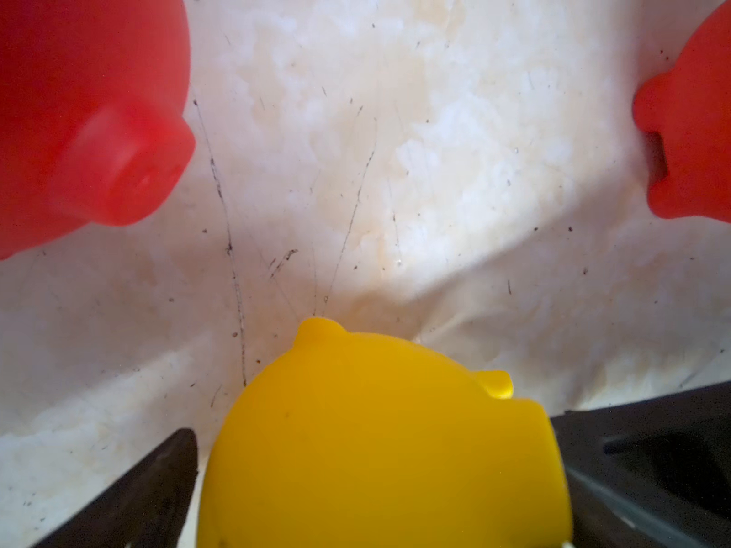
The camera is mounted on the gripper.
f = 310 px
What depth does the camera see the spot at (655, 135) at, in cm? 19.0 cm.
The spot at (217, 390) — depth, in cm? 13.2 cm.
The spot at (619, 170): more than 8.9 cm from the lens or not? Yep.
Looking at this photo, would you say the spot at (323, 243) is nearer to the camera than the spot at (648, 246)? Yep.
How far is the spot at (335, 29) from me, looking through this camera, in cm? 12.7 cm.
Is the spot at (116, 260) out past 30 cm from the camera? Nope.
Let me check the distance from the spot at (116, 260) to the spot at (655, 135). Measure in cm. 28.4 cm.
